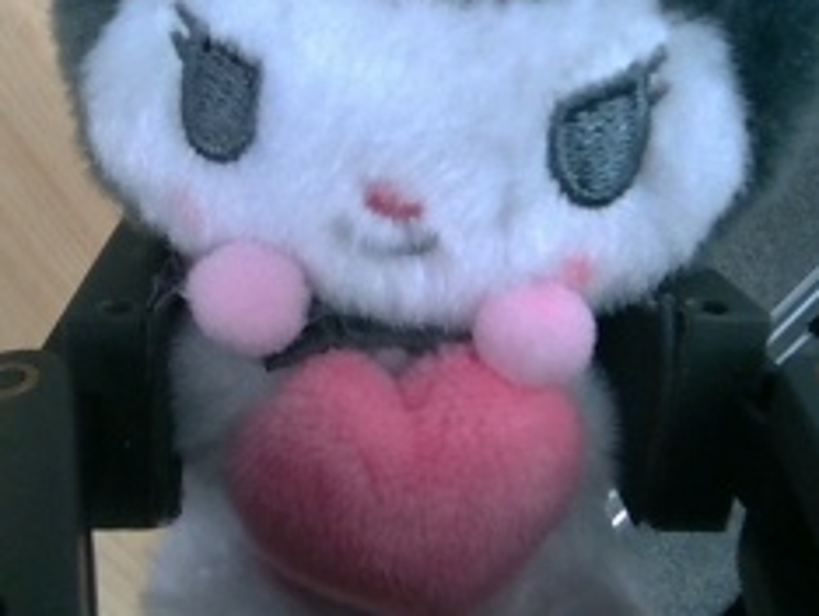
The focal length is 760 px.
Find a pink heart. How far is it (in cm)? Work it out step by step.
Location: (400, 477)
Edges: (259, 413), (541, 537)
Apparent span = sqrt((541 - 259)**2 + (537 - 413)**2) = 308 px
Real span ~ 2.8 cm
Distance = focal length * real span / apparent span = 760 * 2.8 / 308 = 6.9 cm
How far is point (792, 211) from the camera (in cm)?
114.1
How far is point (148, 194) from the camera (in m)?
0.073
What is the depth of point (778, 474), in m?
0.067
